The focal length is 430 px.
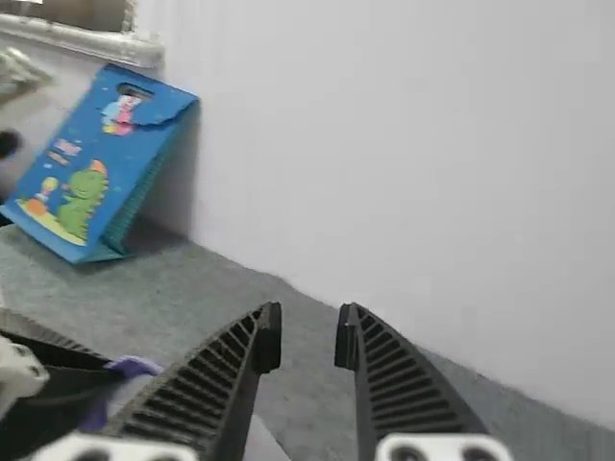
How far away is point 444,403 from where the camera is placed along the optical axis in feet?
0.278

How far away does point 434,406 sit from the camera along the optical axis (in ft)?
0.278

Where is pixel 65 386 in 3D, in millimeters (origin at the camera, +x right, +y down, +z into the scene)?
(-92, 57, 159)

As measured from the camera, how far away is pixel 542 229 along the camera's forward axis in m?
0.436

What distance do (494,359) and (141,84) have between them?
23.77 inches

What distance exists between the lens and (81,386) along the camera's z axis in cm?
16.6

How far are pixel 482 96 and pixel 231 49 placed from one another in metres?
0.329

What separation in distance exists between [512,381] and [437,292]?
126 millimetres

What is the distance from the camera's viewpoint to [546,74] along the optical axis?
40.4 cm

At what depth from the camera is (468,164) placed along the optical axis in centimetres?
45.6

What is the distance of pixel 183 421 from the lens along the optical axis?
0.080 meters

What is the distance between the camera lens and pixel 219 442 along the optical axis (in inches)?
3.05

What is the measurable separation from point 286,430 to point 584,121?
0.391 m

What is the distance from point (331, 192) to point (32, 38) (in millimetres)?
648

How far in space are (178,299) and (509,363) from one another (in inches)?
15.56

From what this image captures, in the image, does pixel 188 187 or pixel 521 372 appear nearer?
pixel 521 372

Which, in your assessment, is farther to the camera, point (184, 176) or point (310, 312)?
point (184, 176)

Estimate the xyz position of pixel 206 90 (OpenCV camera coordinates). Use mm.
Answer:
(-155, -197, 609)

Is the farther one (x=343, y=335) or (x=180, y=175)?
(x=180, y=175)

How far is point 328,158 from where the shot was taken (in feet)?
1.760

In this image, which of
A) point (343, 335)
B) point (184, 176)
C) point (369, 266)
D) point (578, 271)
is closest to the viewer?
point (343, 335)

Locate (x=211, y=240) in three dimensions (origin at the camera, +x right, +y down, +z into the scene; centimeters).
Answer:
(-16.2, 1.5, 66.9)

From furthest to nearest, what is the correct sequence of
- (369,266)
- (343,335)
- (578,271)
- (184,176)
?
(184,176)
(369,266)
(578,271)
(343,335)
